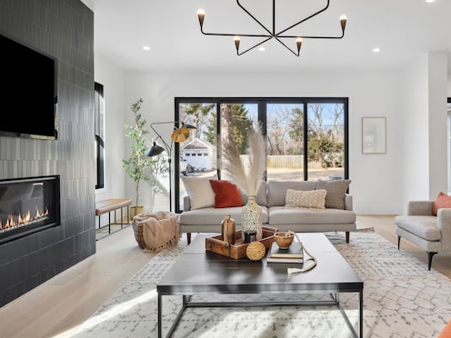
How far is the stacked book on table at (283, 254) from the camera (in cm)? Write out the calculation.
Opposite edges: (268, 252), (304, 252)
True size ≈ 22.7 cm
Size in pixels = 304 − 268 = 36 px
Focal length ≈ 360 px
Depth = focal length × true size ÷ size in pixels = 360 × 22.7 ÷ 36 = 227.0 cm
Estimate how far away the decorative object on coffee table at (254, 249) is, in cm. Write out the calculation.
Opposite edges: (255, 240), (255, 261)
True size ≈ 13.1 cm
Size in pixels = 261 − 240 = 21 px
Depth = focal length × true size ÷ size in pixels = 360 × 13.1 ÷ 21 = 224.6 cm
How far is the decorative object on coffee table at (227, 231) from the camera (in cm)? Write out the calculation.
Opposite edges: (228, 215), (228, 244)
True size ≈ 20.3 cm
Size in pixels = 244 − 215 = 29 px
Depth = focal length × true size ÷ size in pixels = 360 × 20.3 ÷ 29 = 252.0 cm
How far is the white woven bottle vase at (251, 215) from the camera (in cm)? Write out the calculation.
Opposite edges: (248, 196), (259, 239)
True size ≈ 32.3 cm
Size in pixels = √((259 − 248)² + (239 − 196)²) = 44 px
Depth = focal length × true size ÷ size in pixels = 360 × 32.3 ÷ 44 = 264.3 cm
